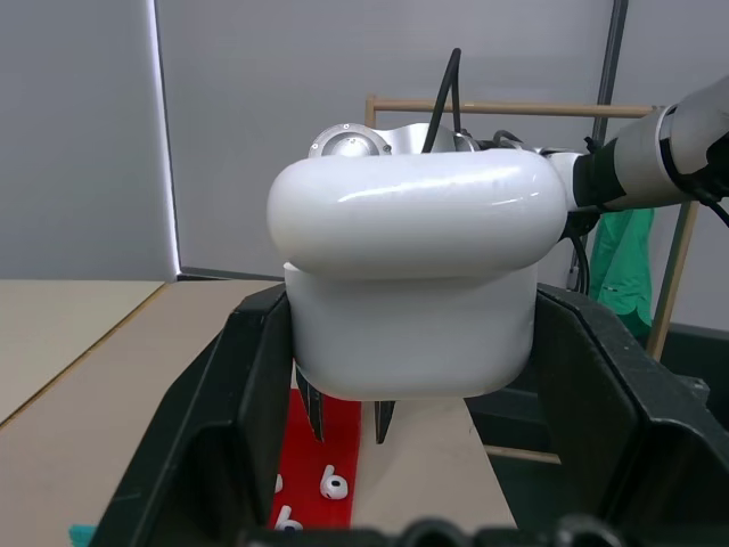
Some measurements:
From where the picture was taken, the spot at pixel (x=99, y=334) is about 473 mm away.
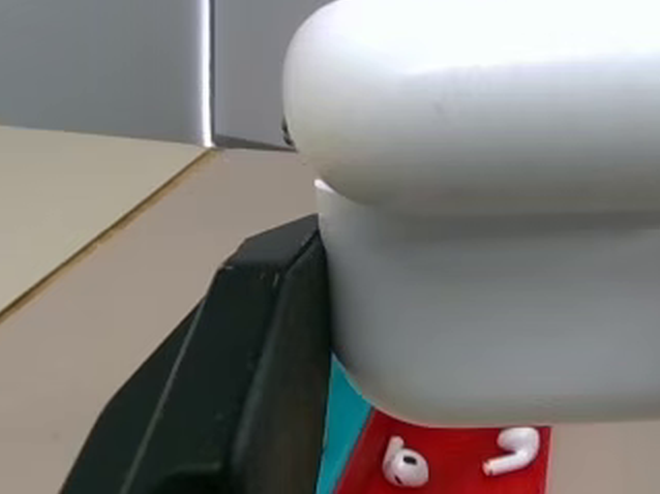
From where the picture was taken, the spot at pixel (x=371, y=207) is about 82 mm away.
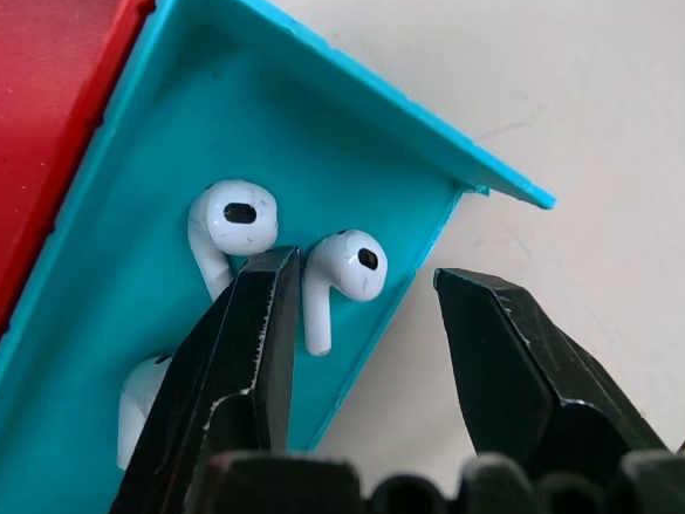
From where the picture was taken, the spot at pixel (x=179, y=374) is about 63 mm away.
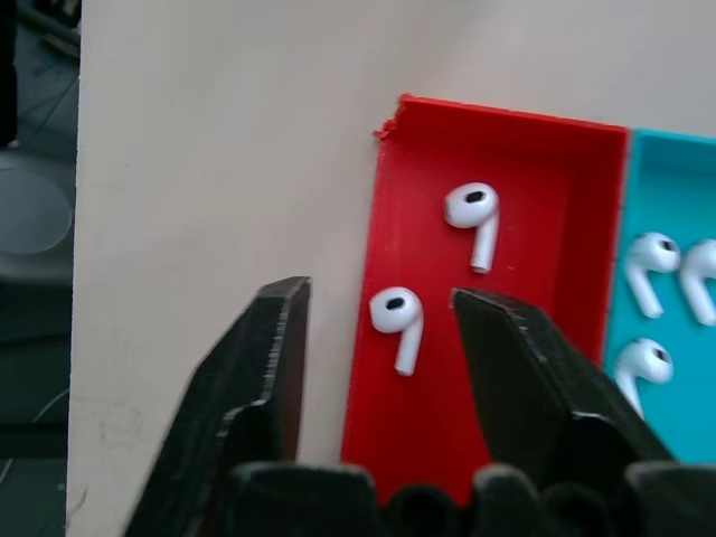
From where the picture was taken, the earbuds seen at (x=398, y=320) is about 144 mm away.
